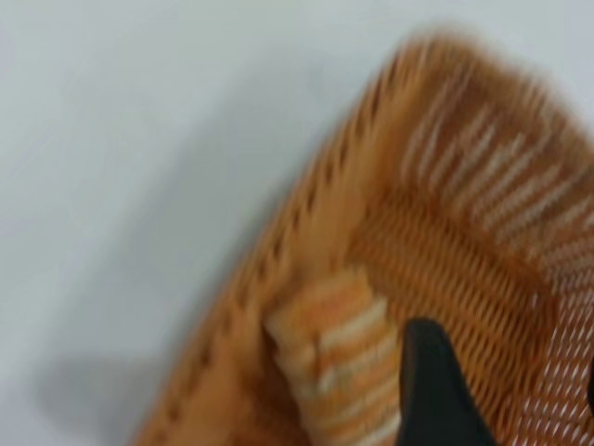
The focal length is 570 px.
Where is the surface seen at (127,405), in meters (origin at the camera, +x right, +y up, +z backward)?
(-0.091, -0.091, -0.296)

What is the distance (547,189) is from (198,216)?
198mm

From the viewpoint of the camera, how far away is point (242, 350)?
26.4 cm

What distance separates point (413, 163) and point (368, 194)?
33mm

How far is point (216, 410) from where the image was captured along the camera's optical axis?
0.279 meters

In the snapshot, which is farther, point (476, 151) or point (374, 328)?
point (476, 151)

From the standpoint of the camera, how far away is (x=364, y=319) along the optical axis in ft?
0.882

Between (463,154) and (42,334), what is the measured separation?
0.818ft

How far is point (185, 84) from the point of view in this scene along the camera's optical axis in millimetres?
353

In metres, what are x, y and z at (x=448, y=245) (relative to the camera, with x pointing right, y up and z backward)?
(0.091, -0.010, -0.356)

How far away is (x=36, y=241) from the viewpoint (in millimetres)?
309

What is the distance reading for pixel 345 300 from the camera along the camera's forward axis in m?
0.269

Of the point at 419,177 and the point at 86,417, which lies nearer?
the point at 86,417

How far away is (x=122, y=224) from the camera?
32.1 cm

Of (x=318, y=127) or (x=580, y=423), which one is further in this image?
(x=318, y=127)

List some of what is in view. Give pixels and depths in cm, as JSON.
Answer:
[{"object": "basket", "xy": [465, 269], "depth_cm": 35.4}, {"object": "bread", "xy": [339, 358], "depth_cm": 26.1}]

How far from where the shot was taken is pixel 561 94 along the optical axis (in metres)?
0.433

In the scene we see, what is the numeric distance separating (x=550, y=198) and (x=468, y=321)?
0.284 feet
